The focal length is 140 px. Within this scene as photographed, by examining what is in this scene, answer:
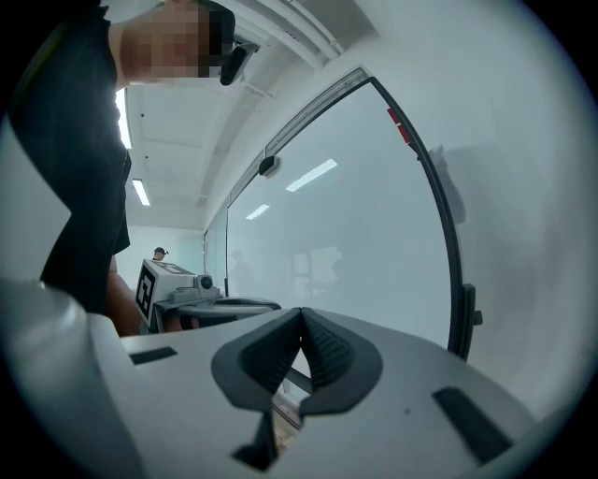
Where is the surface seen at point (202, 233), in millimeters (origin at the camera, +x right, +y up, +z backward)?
(-3329, 196, -4203)

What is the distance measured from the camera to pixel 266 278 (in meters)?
0.594

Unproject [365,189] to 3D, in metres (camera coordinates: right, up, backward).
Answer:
(0.151, 0.116, -0.301)

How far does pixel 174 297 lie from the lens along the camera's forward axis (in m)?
0.122

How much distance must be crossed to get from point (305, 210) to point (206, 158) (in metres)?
3.369

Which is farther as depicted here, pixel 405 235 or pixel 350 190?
pixel 350 190

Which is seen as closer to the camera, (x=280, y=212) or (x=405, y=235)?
(x=405, y=235)

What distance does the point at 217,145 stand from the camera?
7.442 feet

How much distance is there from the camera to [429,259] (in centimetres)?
20.0

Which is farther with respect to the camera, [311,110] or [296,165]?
[311,110]

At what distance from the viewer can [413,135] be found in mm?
208

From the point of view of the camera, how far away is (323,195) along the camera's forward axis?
39.1cm

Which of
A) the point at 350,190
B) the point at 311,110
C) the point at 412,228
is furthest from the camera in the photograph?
the point at 311,110

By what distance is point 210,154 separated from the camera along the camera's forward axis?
2436 mm

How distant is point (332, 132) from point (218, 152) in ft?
10.327

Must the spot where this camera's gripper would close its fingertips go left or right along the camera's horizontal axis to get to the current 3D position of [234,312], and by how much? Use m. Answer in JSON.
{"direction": "left", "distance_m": 0.056}

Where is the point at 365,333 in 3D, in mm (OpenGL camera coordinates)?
(34, -50, -62)

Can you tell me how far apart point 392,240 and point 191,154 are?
368.8cm

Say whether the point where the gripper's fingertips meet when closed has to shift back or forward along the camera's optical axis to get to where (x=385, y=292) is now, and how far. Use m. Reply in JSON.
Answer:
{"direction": "forward", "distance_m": 0.152}

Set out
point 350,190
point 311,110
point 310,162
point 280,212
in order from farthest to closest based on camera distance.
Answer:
point 311,110 → point 280,212 → point 310,162 → point 350,190

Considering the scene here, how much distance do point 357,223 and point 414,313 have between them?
22.7 cm

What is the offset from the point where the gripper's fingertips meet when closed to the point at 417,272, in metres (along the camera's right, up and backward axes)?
(0.223, -0.009, -0.109)

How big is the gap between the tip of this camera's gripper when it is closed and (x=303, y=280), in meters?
0.340

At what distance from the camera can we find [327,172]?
1.258 ft

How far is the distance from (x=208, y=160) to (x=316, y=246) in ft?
11.460

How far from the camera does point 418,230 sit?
21.9 centimetres

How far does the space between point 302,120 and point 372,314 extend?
138.0cm
